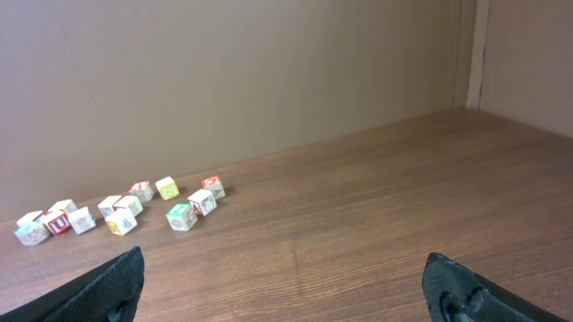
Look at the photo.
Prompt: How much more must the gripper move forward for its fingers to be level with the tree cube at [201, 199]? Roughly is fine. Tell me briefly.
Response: About 32 cm along the axis.

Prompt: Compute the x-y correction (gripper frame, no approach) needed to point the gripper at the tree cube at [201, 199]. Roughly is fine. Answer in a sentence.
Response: The gripper should go 13 cm left and 18 cm down.

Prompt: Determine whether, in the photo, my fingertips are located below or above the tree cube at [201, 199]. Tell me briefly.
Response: The fingertips appear below the tree cube at [201, 199] in the photo.

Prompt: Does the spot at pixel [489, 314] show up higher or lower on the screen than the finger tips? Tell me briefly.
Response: The spot at pixel [489, 314] is lower in the photo.

